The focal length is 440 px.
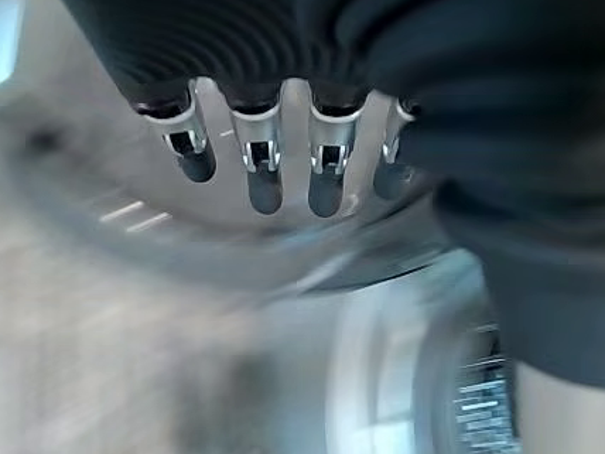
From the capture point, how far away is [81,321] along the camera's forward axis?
22.59 inches

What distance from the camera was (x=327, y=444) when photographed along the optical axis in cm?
43.7

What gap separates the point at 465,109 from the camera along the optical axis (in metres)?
0.062

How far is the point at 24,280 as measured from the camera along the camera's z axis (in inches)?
22.24

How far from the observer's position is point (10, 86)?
0.255 m

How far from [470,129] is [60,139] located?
0.942ft

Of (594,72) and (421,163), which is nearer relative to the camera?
(594,72)

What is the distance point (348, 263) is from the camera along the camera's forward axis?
369mm

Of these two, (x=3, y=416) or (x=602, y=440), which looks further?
(x=3, y=416)

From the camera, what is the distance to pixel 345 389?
429 mm

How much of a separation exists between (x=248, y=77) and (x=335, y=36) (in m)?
0.021

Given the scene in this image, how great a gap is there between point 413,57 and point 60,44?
0.236 m

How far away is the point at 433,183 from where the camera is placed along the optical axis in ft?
0.974

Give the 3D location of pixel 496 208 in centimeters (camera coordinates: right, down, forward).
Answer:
(2.9, -0.3, 6.6)

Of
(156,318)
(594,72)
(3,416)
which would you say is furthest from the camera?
(156,318)

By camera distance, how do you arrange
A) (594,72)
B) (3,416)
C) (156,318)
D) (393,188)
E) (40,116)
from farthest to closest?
(156,318)
(3,416)
(40,116)
(393,188)
(594,72)

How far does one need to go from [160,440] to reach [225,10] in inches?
23.74

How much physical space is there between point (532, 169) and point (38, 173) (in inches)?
12.55

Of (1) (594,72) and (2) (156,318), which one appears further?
(2) (156,318)

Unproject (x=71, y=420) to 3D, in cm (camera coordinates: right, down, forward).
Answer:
(-27.9, 23.5, 52.0)

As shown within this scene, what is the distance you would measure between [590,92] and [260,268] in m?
0.322

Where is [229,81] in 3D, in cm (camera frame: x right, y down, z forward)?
(-1.4, -2.7, 8.6)

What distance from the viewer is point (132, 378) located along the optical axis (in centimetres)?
57.3
